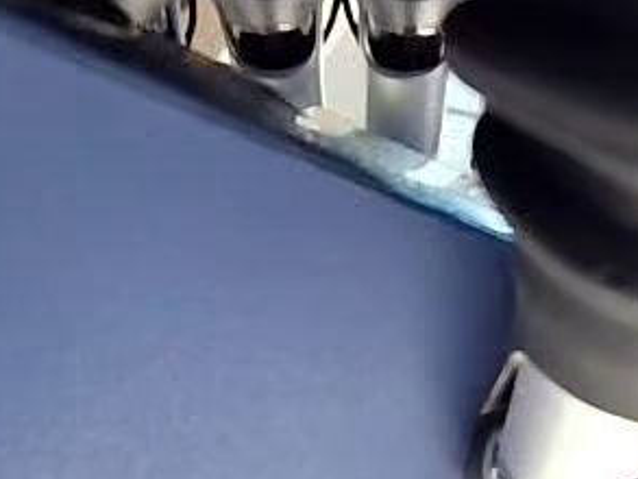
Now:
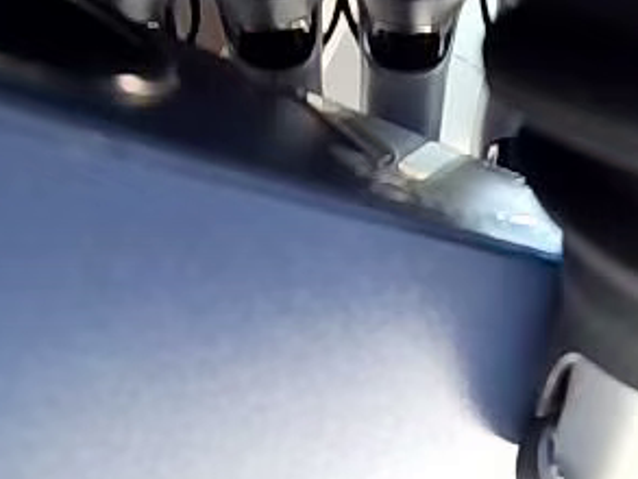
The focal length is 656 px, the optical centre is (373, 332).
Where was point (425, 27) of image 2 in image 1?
on the gripper
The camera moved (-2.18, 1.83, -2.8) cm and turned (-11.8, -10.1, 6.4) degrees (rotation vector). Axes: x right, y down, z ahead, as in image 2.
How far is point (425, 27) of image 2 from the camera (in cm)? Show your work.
Same point in image 1: it moves with the camera, so can't triangulate
Depth: about 11.9 cm
